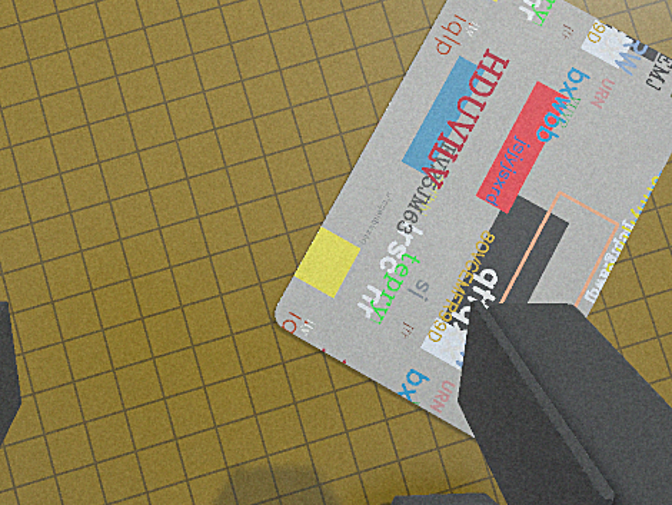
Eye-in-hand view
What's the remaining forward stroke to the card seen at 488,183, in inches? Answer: 1.8 inches.
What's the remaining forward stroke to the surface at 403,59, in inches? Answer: 2.2 inches.
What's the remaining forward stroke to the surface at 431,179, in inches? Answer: 1.8 inches.
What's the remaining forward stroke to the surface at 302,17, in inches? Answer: 2.4 inches.
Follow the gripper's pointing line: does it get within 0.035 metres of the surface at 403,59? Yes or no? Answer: No.
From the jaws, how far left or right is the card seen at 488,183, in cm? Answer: Right 4.9 centimetres.
